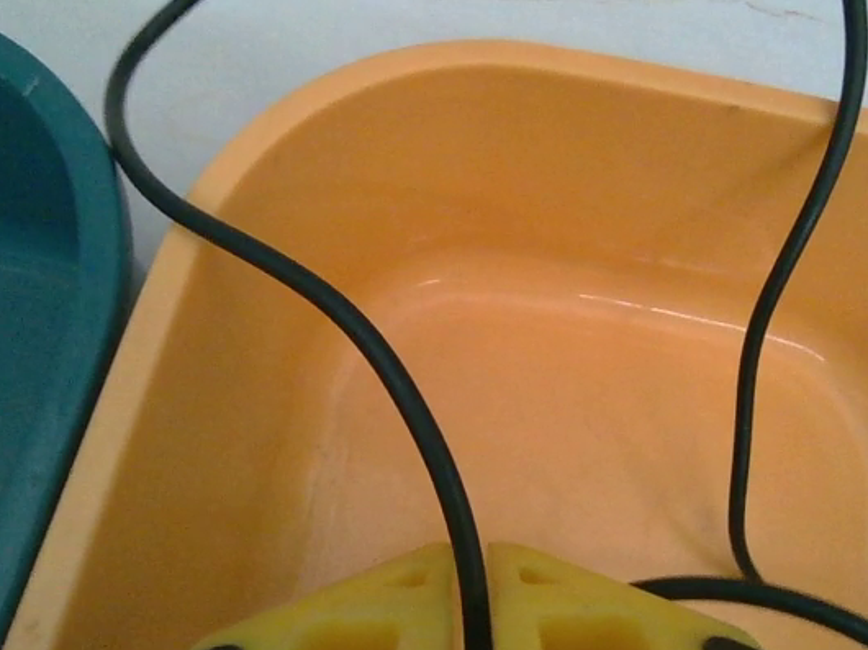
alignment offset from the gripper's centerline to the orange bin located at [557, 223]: right: 1.8 cm; up: 3.5 cm
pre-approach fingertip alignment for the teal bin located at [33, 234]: left: 9.7 cm; up: 3.1 cm
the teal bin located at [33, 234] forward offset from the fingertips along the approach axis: 6.7 cm
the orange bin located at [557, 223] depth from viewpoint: 13.5 cm
